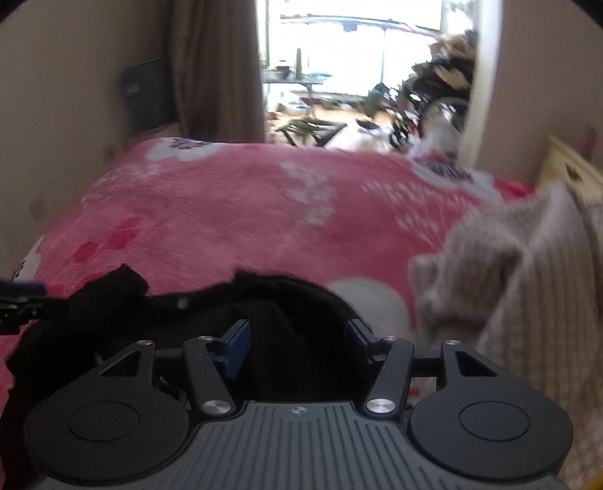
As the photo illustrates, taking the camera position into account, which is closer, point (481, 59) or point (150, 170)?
point (150, 170)

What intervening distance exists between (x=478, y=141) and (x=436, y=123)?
37.9 centimetres

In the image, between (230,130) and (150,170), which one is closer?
(150,170)

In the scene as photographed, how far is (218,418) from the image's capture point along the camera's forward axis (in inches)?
2.07

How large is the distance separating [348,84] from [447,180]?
2495mm

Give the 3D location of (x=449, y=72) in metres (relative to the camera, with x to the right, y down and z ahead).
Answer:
(0.894, -1.093, 1.218)

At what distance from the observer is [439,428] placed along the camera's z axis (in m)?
0.044

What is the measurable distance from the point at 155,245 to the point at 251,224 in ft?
0.374

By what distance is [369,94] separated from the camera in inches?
68.45

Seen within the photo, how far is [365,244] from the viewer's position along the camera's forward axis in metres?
0.285

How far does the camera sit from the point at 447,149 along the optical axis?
1.369m

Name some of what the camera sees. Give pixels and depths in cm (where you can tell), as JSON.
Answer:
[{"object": "fleecy pink blanket", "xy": [234, 211], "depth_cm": 33.1}, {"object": "matt black cloth garment", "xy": [286, 302]}, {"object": "coarse beige knit", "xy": [527, 285]}]

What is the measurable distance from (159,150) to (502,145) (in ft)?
4.757

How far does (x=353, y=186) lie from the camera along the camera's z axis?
0.363 meters

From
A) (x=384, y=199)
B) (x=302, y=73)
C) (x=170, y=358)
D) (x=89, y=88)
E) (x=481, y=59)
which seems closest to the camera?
(x=170, y=358)

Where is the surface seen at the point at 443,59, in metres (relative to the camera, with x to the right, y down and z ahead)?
(0.866, -1.182, 1.201)

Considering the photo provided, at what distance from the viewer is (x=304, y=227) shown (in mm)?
305

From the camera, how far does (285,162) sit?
1.379 ft
